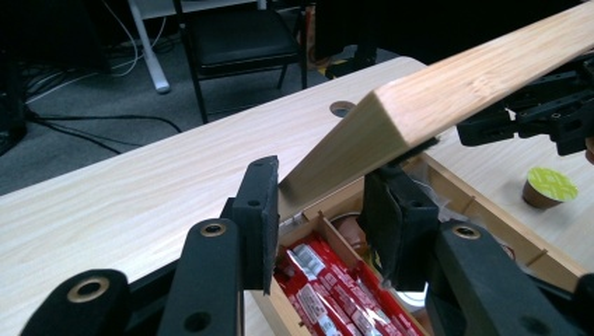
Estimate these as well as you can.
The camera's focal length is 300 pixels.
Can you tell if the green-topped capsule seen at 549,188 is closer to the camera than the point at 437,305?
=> no
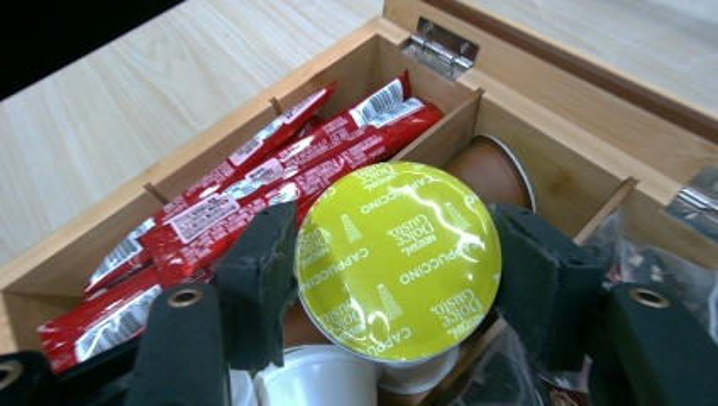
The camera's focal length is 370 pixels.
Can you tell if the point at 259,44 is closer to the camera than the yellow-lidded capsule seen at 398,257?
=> no
